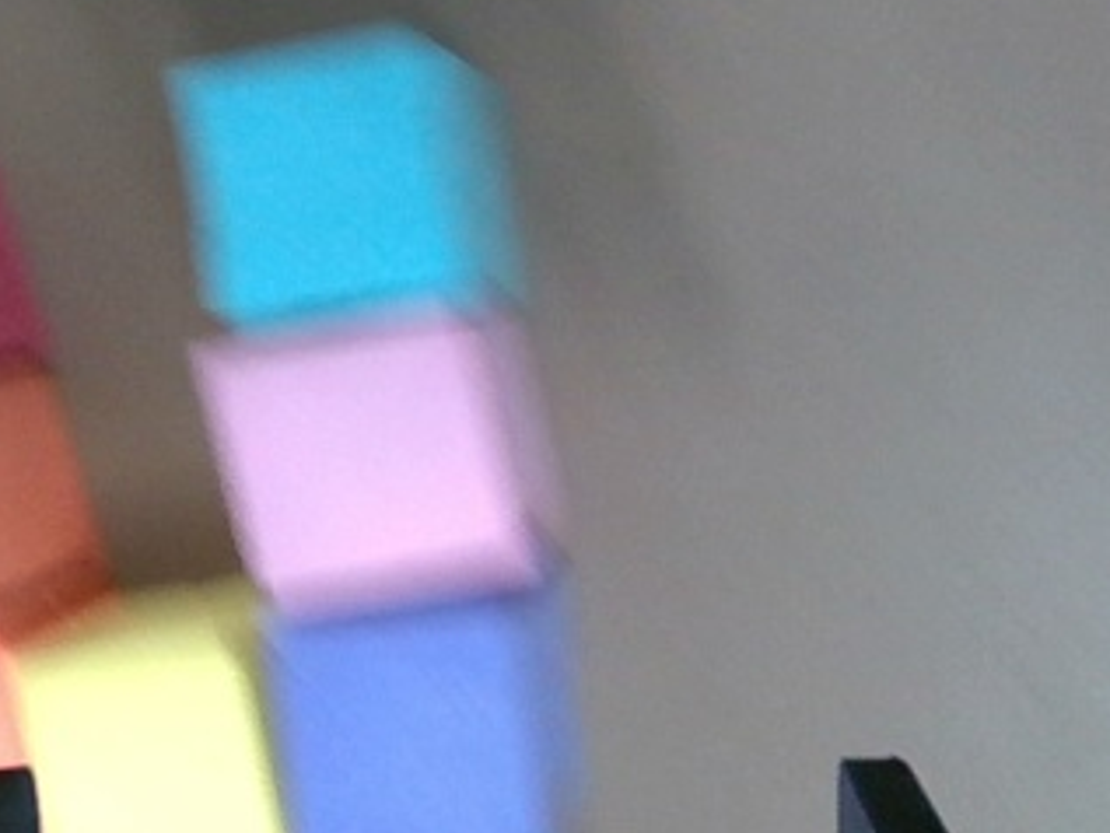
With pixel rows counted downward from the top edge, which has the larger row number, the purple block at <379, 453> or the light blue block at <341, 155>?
the purple block
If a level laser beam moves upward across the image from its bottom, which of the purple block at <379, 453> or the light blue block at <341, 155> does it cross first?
the purple block
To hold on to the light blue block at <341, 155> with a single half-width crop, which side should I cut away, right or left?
right
